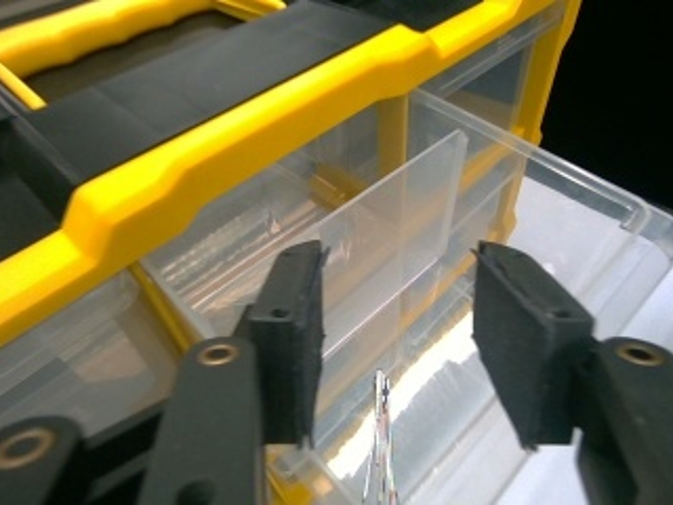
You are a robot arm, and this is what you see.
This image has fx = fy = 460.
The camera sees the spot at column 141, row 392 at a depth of 16.8 centimetres.
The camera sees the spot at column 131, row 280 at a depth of 13.2 centimetres.
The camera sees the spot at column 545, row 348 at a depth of 7.2 centimetres.
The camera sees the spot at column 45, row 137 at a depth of 13.4 centimetres.
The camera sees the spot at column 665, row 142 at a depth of 110.6 centimetres.
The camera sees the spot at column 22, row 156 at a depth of 13.6 centimetres.
